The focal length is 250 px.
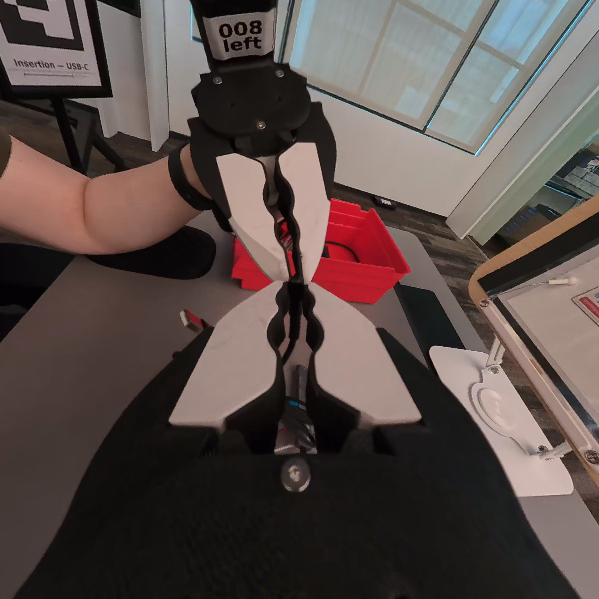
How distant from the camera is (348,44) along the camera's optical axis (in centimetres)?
211.7

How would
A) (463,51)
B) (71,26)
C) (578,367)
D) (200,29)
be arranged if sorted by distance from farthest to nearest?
(463,51), (71,26), (578,367), (200,29)

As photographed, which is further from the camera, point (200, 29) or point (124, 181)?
point (124, 181)

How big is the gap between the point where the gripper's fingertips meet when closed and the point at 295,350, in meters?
0.249

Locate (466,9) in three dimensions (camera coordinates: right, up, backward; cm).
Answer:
(134.1, 233.4, -202.0)

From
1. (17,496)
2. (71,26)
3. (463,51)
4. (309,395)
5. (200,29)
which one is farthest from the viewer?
(463,51)

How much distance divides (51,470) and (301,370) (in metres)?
0.261

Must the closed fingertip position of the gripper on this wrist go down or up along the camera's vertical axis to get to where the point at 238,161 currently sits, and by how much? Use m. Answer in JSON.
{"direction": "up", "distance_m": 0.077}

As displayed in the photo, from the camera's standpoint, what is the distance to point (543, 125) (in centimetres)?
237.6

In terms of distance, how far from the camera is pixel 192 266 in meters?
0.407

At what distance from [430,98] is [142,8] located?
240.6cm

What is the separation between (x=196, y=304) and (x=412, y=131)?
10.057ft

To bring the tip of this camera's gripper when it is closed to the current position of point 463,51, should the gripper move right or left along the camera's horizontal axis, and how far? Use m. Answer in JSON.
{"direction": "right", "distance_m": 1.438}

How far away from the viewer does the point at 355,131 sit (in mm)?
2509

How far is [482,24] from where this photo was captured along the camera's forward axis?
2088 mm

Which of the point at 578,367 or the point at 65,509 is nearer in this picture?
the point at 65,509

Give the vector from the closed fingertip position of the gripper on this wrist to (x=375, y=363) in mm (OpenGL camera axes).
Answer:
(25, -28, 65)

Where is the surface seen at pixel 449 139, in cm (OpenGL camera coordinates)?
(160.1, 170.8, -269.0)

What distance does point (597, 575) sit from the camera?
0.299 m

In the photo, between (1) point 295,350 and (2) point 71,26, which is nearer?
(1) point 295,350

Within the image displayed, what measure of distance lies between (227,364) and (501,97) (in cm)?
369.7

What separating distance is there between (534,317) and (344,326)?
363 millimetres

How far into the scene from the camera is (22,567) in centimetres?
18.3

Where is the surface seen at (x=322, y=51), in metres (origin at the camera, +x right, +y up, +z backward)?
(0.192, 2.106, -2.132)

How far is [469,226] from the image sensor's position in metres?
2.956

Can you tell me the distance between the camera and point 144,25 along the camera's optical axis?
163.9 cm

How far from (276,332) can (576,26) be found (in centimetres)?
378.1
